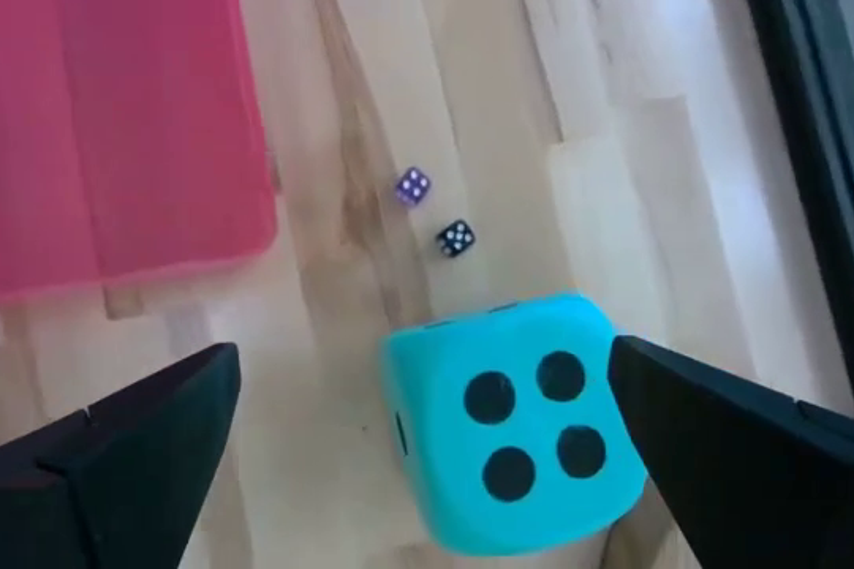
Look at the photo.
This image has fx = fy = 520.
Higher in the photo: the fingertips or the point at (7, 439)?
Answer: The fingertips.
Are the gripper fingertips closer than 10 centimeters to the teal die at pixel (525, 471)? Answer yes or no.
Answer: Yes.
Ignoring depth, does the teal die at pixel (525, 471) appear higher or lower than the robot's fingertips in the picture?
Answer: Lower.
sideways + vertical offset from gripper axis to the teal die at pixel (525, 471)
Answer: 3.3 centimeters right / 5.8 centimeters down.
